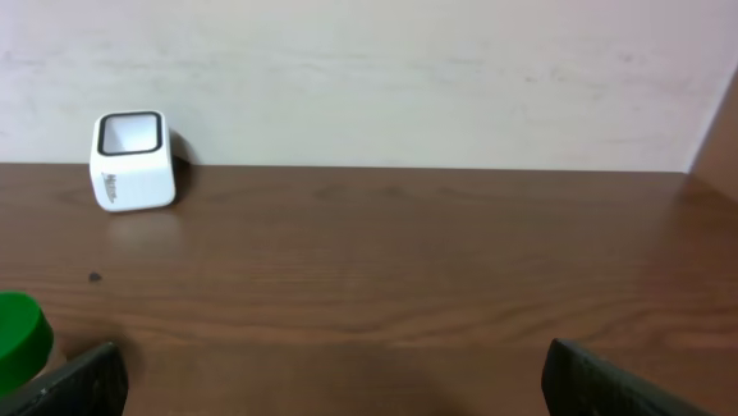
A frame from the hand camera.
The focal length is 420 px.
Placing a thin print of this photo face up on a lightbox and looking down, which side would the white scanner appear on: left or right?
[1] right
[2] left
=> 2
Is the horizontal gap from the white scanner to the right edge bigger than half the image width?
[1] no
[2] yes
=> 2
